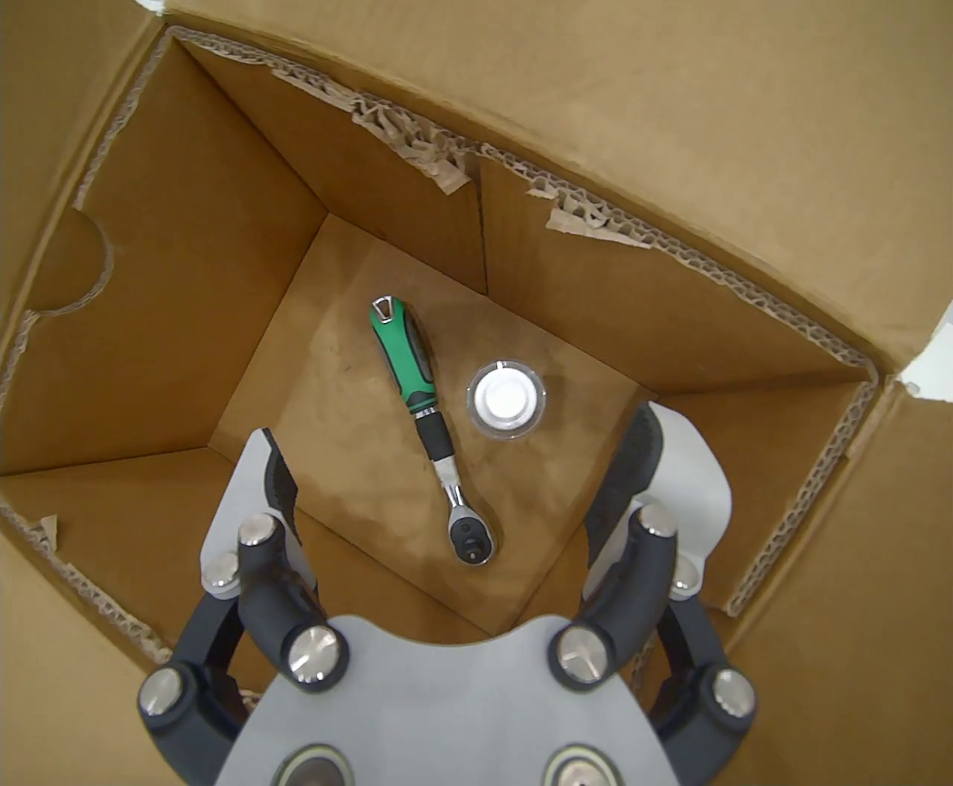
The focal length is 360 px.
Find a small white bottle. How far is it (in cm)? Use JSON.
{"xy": [504, 394], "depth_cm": 22.3}
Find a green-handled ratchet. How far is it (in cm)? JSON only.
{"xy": [471, 539], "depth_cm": 24.6}
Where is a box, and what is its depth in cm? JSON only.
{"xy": [256, 179], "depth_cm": 20.7}
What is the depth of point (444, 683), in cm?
5.6
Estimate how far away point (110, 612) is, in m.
0.144
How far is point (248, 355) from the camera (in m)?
0.284
